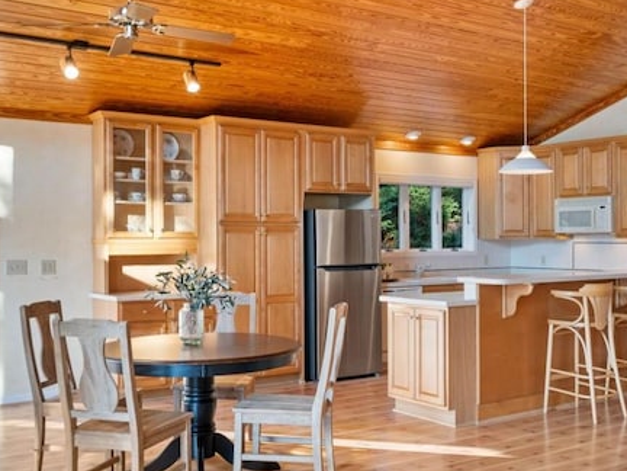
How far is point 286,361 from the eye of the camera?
4056 millimetres

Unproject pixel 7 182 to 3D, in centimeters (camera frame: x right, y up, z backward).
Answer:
(-245, 43, -618)

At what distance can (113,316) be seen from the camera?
6.09 metres

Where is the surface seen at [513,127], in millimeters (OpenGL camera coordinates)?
(2215, 1200, -8356)

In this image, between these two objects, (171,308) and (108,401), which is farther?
(171,308)

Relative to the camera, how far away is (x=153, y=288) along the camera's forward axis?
6632 mm

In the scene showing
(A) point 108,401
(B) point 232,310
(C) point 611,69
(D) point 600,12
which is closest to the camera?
(A) point 108,401

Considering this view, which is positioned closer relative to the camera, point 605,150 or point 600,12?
point 600,12

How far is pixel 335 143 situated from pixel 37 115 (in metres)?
2.60

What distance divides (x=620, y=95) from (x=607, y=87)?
23 centimetres

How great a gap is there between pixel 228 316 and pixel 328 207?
2640mm

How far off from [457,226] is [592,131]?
181 cm

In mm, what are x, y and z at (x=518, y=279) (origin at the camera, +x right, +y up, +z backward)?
(1448, -312, -5323)

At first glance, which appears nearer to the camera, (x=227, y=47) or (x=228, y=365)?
(x=228, y=365)

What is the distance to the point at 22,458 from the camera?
460 cm

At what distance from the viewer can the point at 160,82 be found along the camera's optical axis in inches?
240

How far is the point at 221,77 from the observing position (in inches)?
243

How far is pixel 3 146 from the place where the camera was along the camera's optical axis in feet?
20.2

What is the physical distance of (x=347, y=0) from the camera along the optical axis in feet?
17.1

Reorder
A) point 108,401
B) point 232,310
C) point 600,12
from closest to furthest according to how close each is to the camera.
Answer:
point 108,401 → point 232,310 → point 600,12

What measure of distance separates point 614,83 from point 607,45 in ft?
3.37

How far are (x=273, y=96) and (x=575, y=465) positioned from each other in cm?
392

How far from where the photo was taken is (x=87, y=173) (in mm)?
6512
